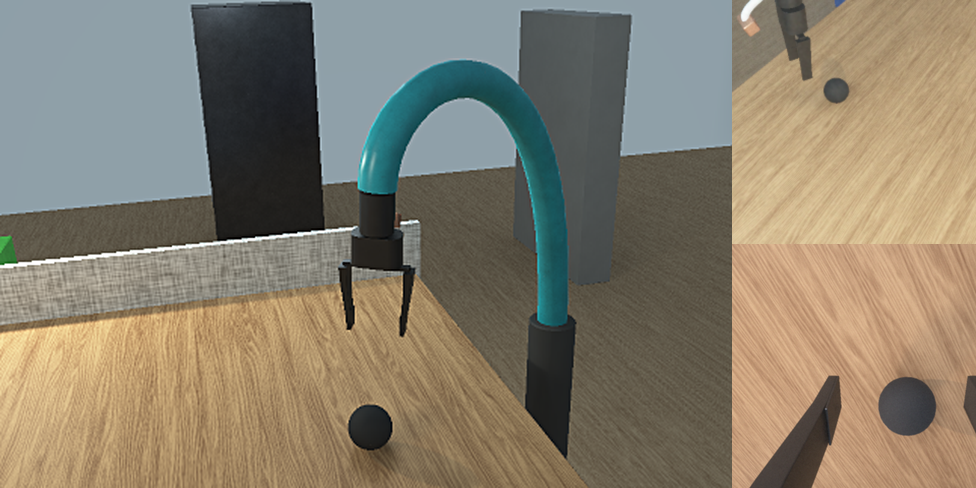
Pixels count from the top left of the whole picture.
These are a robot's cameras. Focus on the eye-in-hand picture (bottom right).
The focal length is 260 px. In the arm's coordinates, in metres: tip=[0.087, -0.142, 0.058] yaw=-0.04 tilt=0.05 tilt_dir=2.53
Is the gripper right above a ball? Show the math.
Ball: pixel (907, 406)
Where the gripper would land: (900, 326)
Error right in the picture ~ 0.008 m
Error up in the picture ~ -0.069 m
Picture right, in the arm's axes = (cos(yaw), sin(yaw)) = (cos(-0.04), sin(-0.04)) = (0.999, -0.040)
Picture up, in the arm's axes = (-sin(yaw), cos(yaw)) = (0.040, 0.999)
Move = error right * picture right + error up * picture up = 0.008 * (0.999, -0.040) + (-0.069) * (0.040, 0.999) = (0.005, -0.069) m
Target = tip + move = (0.087, -0.142) + (0.005, -0.069) = (0.092, -0.211) m
Length of the move = sqrt(0.005**2 + (-0.069)**2) = 0.069 m
Lined up (within 0.02 m)? 0.069 >= 0.02, so no
